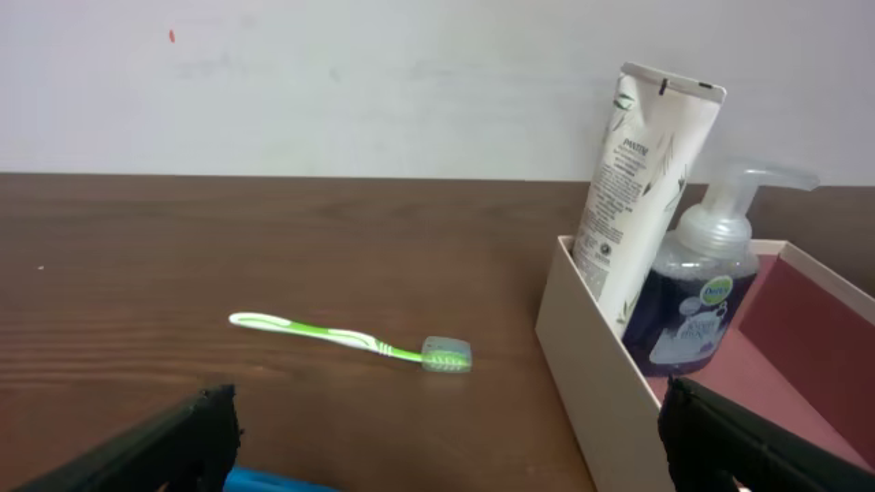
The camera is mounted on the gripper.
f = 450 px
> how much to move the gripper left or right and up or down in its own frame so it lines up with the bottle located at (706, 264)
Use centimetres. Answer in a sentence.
To center the bottle located at (706, 264) on the tool axis, the gripper moves 17 centimetres right and 6 centimetres down.
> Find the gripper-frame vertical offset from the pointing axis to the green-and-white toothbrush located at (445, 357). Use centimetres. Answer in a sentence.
The gripper's vertical error to the green-and-white toothbrush located at (445, 357), expressed in its own frame, is 14 centimetres down.
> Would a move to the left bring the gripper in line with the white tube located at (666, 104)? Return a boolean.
false
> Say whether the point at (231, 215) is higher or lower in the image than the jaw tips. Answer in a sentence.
In the image, the point at (231, 215) appears higher than the jaw tips.
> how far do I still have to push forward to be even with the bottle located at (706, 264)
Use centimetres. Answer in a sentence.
The forward offset of the bottle located at (706, 264) from the gripper's fingertips along the gripper's axis is 18 centimetres.
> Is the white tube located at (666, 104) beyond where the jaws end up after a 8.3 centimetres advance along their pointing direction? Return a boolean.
true
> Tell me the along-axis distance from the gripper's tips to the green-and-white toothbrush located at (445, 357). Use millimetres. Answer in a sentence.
The approach depth from the fingertips to the green-and-white toothbrush located at (445, 357) is about 181 millimetres.
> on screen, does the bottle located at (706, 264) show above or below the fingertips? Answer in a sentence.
The bottle located at (706, 264) appears above the fingertips in the image.
